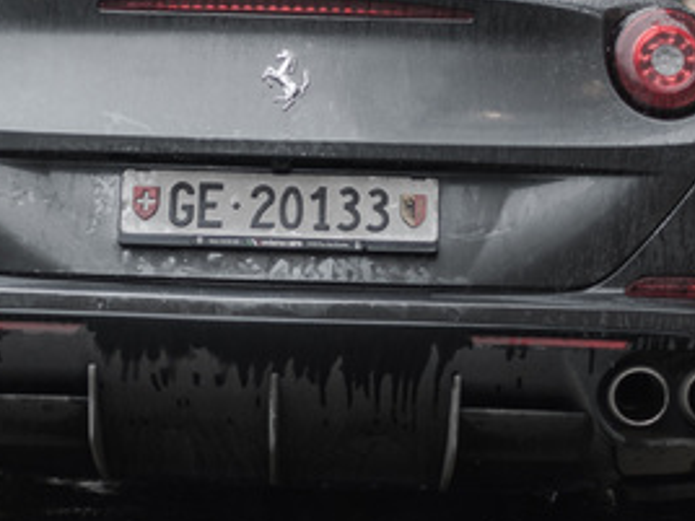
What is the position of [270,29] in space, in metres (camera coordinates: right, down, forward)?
(-0.13, -0.40, 3.60)

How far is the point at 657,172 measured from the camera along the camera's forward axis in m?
3.57

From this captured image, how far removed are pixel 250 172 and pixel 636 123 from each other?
67 centimetres

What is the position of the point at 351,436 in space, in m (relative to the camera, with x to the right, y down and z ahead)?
(0.01, 0.30, 3.58)

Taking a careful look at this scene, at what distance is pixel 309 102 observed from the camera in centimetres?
355

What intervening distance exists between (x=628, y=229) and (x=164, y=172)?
793mm

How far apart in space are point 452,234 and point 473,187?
0.09 meters

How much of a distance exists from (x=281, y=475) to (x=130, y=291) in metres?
0.44

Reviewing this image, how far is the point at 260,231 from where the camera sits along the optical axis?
3522mm

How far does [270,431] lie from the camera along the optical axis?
11.7 feet

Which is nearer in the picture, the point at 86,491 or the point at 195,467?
the point at 195,467

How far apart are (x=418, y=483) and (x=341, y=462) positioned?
0.50ft

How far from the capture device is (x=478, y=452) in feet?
11.8

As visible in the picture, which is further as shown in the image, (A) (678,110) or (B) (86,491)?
(B) (86,491)

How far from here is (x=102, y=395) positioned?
3541 mm

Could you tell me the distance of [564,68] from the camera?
3615mm

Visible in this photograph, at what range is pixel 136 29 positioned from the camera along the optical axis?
3620 millimetres

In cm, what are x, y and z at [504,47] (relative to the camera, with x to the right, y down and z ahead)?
(27, -37, 362)

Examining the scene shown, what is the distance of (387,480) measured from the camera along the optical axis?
3.67 meters

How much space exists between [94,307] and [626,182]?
923mm
